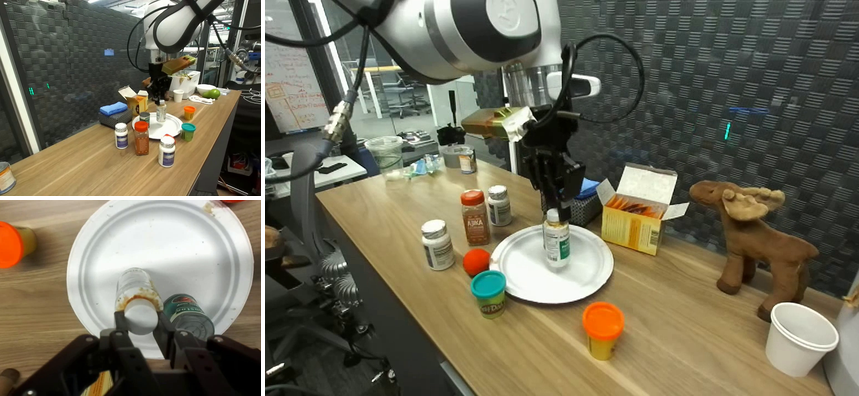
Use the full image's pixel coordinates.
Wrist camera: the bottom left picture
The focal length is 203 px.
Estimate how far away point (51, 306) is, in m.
0.304
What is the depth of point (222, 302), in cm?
24.6
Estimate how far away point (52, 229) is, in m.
0.263
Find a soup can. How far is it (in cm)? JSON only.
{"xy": [189, 315], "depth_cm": 20.6}
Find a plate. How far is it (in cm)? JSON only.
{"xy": [163, 246], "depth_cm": 24.7}
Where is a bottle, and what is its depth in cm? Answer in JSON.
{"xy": [133, 283], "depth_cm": 18.3}
